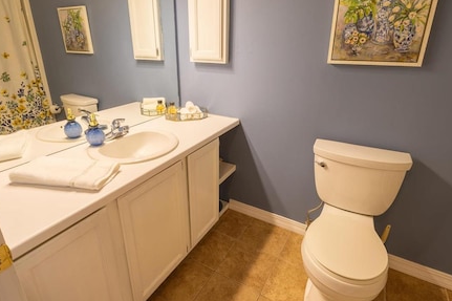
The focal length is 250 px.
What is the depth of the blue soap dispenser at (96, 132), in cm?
127.6
